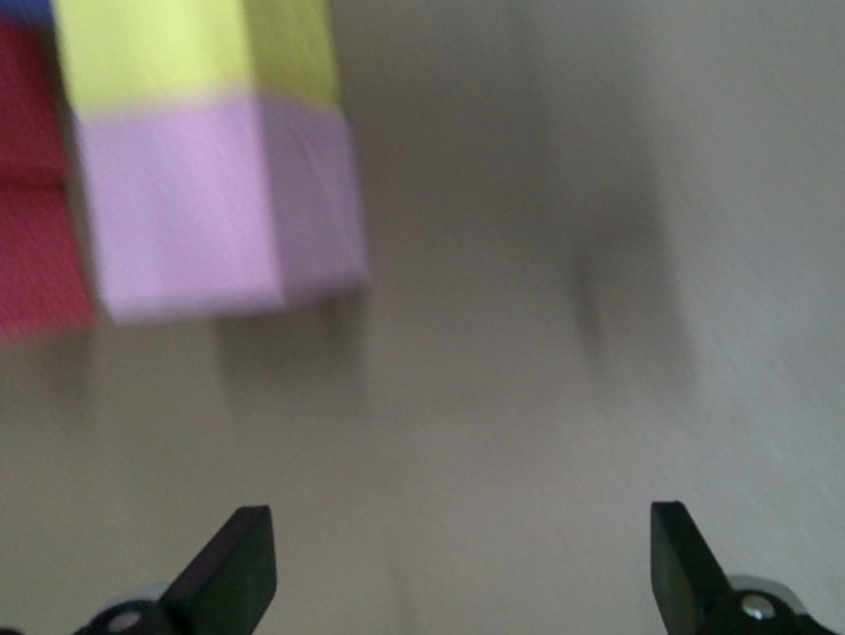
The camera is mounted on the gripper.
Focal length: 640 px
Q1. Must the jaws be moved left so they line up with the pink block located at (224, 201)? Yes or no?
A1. yes

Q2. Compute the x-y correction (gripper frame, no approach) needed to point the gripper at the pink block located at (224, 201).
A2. left by 6.4 cm, up by 7.9 cm

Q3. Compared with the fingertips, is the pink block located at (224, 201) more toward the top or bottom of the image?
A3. top

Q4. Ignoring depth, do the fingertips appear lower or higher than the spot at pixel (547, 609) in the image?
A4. higher

